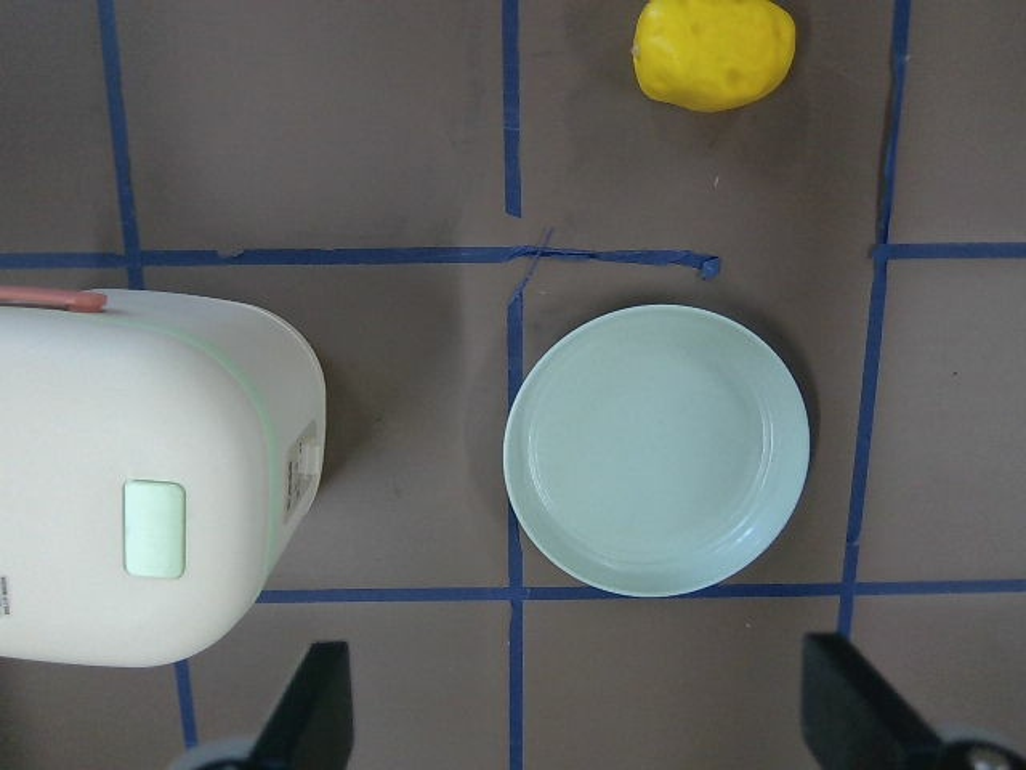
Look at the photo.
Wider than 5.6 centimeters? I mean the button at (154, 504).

No.

